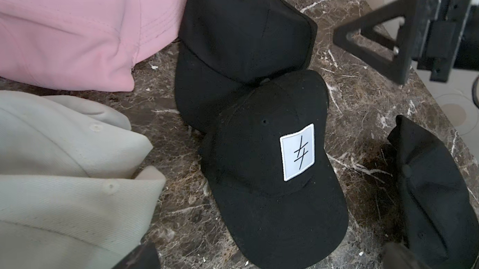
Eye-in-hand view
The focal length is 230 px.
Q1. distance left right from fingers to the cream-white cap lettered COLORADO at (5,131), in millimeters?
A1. 163 mm to the left.

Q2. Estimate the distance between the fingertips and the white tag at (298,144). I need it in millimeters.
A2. About 163 mm.

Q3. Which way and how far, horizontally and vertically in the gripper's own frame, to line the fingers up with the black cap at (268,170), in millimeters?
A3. Go 1 mm to the left and 64 mm down.

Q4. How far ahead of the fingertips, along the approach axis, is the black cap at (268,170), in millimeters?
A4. Looks like 135 mm.

